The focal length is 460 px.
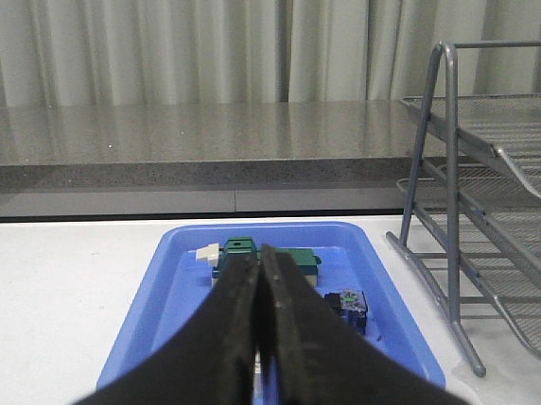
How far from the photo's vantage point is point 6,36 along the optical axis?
3.755ft

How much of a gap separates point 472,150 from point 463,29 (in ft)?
2.925

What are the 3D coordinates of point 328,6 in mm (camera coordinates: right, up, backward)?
(144, 487, -1133)

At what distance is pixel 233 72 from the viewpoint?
1.187 m

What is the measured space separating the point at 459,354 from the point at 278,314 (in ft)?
1.311

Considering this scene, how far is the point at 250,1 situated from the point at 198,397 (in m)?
1.214

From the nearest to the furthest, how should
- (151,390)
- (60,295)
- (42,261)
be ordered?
(151,390) → (60,295) → (42,261)

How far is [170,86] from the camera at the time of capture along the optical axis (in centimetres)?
118.3

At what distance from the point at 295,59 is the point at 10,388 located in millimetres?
986

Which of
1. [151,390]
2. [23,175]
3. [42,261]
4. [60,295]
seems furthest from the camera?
[23,175]

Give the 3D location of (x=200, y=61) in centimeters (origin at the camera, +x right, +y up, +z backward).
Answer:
(-18.5, 37.1, -119.9)

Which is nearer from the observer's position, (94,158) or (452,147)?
(452,147)

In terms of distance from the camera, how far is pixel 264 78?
1197 millimetres

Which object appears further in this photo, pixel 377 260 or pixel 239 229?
pixel 239 229

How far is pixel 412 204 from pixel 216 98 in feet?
2.511

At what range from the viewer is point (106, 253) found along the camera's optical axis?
626 millimetres

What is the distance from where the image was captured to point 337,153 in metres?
0.731

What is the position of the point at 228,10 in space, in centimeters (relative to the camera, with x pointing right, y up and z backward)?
(-10.4, 47.5, -112.6)

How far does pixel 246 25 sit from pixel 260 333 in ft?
3.861

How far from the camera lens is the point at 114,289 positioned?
540 millimetres

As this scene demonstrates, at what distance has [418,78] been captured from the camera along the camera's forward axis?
4.024ft

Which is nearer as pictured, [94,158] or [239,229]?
[239,229]

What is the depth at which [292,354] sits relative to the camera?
0.238ft
